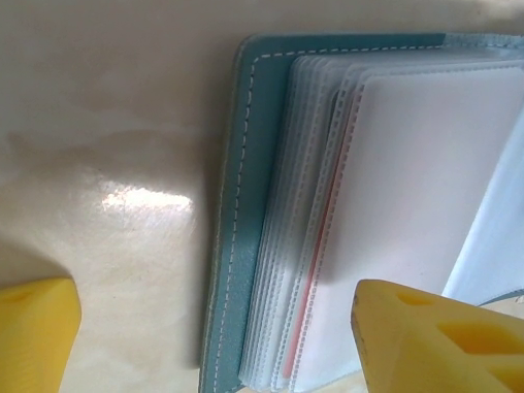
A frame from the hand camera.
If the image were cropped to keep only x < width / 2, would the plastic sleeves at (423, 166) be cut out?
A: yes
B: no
A
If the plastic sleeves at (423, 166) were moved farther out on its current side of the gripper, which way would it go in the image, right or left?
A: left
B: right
B
